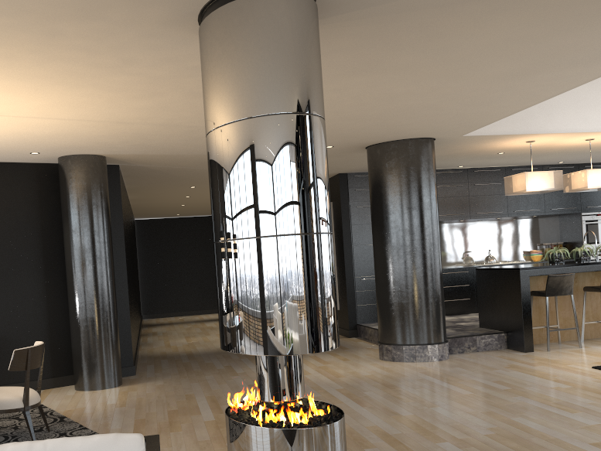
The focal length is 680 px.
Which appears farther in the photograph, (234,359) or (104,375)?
(234,359)

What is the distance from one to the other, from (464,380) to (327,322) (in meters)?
4.02

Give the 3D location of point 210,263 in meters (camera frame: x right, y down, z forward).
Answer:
(-2.50, 1.06, 18.99)

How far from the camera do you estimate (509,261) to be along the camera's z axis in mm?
12686

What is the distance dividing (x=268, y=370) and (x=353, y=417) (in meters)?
2.31

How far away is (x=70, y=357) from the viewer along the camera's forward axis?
27.2ft

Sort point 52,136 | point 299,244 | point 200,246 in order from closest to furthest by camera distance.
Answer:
point 299,244 < point 52,136 < point 200,246

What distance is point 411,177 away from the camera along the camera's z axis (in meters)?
8.40

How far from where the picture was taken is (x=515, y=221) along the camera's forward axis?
41.9 ft

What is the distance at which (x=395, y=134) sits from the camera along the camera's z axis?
8090 millimetres

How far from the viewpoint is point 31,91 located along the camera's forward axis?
513 cm

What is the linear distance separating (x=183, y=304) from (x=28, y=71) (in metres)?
14.6

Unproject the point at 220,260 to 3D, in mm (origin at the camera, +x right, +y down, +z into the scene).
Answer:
(-432, 188, 3659)

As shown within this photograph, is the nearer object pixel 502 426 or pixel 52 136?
pixel 502 426

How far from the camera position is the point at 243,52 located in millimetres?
3448

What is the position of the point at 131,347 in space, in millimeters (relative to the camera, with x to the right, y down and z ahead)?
(-2187, 1585, 8748)

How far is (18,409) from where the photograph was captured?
5.36m

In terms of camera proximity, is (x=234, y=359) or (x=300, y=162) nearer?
(x=300, y=162)

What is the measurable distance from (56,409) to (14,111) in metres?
3.03

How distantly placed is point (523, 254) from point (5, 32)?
10.7m

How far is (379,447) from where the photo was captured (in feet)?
15.5

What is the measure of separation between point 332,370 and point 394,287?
4.28ft

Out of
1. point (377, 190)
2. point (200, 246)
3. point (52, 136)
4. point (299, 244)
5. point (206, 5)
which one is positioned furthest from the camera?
point (200, 246)
